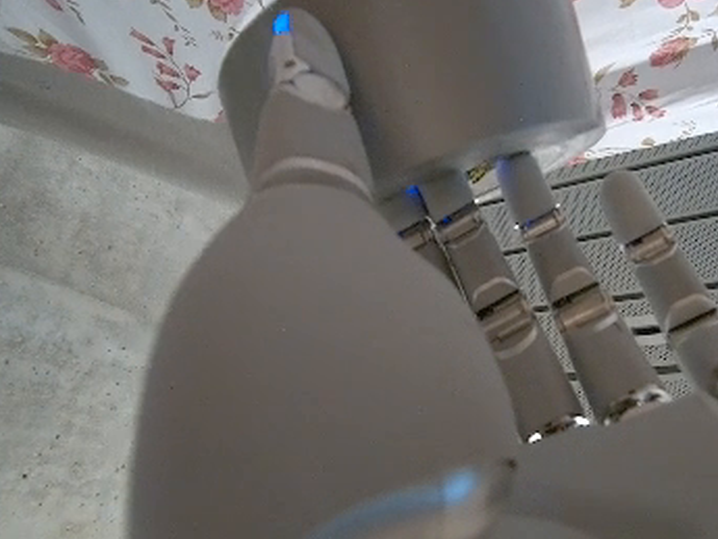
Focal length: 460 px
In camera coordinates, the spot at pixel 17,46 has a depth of 700 mm.
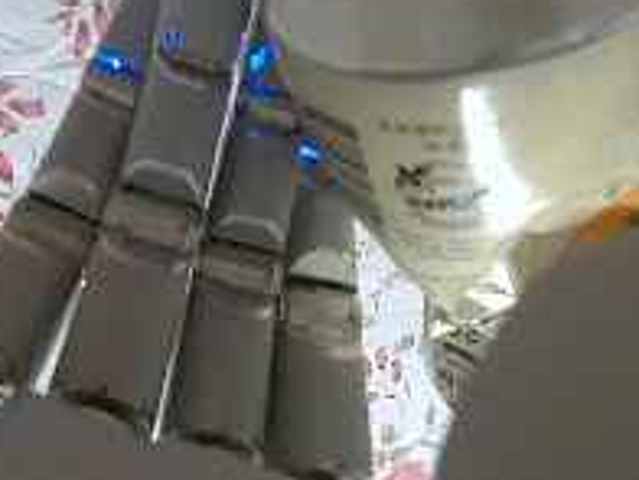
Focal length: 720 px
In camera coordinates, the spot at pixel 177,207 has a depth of 114 mm.
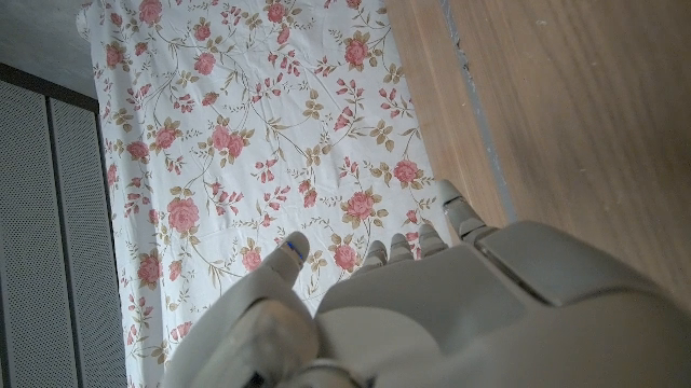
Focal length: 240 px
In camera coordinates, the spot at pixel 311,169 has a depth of 560 mm.
